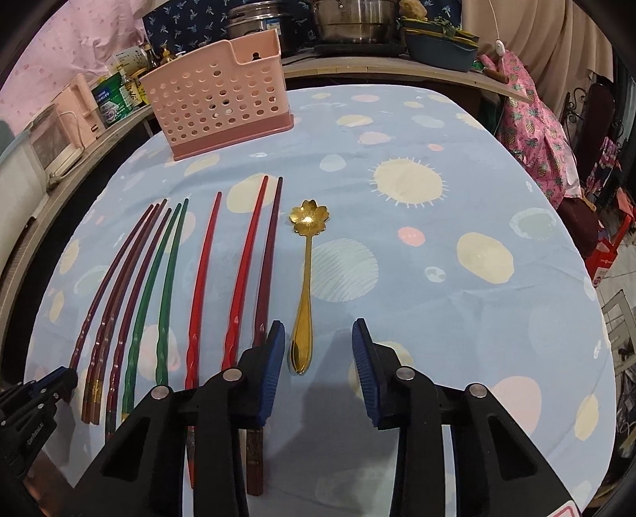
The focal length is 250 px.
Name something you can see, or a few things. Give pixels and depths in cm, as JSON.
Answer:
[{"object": "gold spoon", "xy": [306, 262], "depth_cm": 16.1}, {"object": "light blue tablecloth", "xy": [456, 310], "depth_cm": 12.7}, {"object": "pink perforated utensil holder", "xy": [218, 99], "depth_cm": 23.3}]

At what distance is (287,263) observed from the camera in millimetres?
162

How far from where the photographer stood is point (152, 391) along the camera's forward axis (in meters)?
0.06

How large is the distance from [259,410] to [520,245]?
0.662ft

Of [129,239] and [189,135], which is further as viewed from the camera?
[189,135]

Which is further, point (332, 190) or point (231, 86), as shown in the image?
point (231, 86)

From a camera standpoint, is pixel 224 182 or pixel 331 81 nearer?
pixel 224 182

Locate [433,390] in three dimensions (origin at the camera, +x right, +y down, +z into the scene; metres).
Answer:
(0.036, 0.039, 0.066)

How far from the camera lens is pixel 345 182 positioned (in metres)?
0.20

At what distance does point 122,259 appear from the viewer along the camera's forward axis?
19.1cm

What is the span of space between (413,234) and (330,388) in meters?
0.12

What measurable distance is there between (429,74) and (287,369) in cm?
64.4

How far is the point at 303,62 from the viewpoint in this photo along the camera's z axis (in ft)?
1.66

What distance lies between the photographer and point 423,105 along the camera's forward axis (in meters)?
0.31

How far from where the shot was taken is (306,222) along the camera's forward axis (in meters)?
0.17

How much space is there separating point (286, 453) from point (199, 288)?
119 millimetres

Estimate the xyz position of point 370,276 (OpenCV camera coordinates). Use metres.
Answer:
(0.031, 0.005, 0.149)

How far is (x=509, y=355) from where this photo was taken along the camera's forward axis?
105 mm
